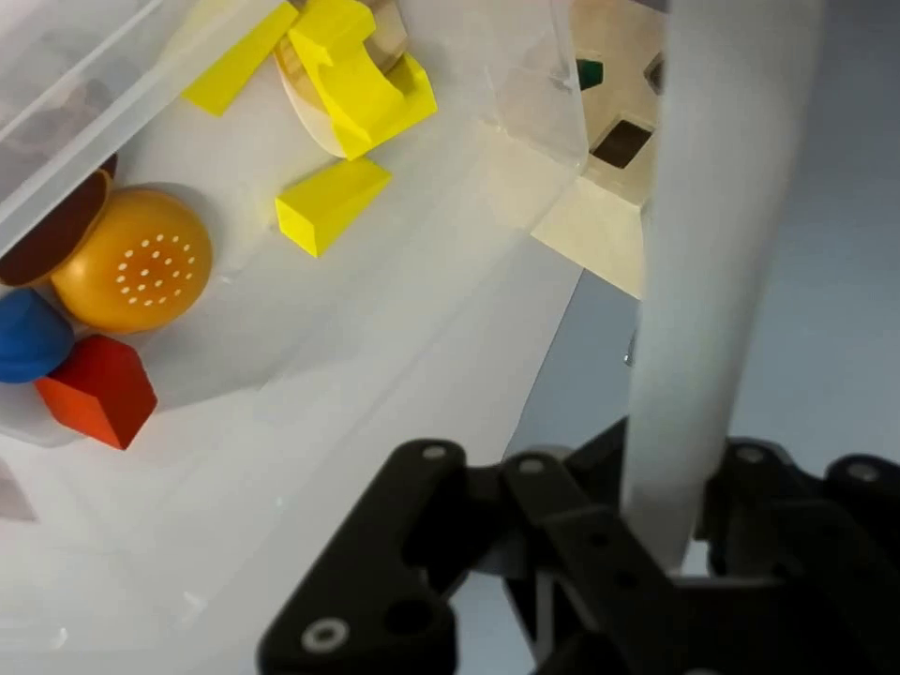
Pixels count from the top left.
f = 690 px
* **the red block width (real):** 4.8 cm
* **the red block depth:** 31.3 cm
